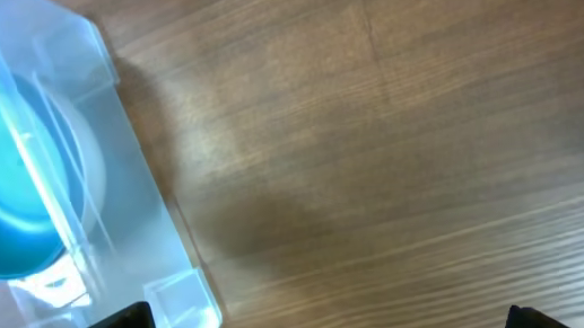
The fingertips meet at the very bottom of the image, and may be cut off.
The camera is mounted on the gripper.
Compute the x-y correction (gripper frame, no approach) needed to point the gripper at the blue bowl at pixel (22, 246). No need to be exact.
327 mm to the left, then 139 mm down.
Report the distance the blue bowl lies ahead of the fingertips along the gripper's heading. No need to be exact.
Roughly 239 mm.
